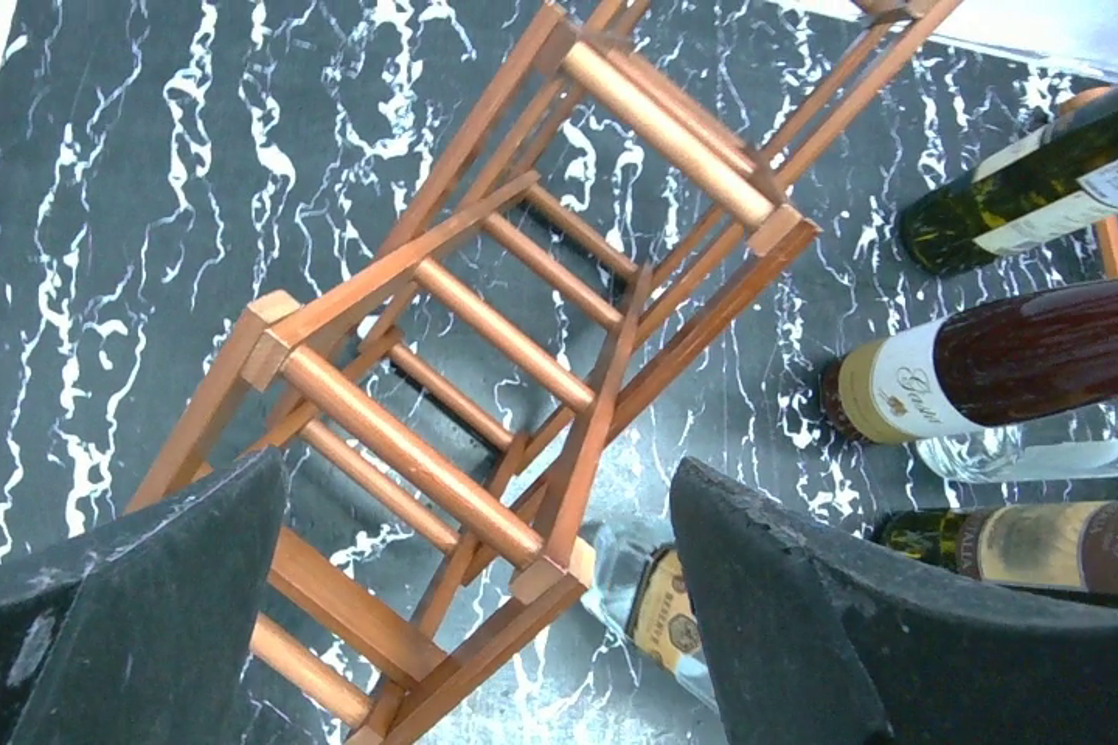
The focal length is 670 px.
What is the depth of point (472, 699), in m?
0.41
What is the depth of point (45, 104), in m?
0.43
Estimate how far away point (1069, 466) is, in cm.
44.2
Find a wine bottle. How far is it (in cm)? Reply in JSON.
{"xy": [1041, 353], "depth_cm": 35.1}
